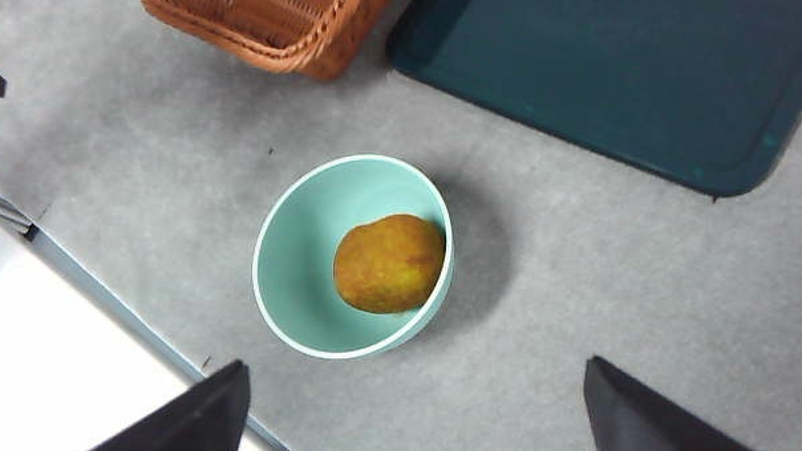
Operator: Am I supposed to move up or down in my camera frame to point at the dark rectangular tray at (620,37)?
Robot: up
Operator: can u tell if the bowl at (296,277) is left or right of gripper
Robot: left
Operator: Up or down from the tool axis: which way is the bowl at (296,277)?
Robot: down
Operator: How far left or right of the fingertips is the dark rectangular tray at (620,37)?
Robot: 130 mm right
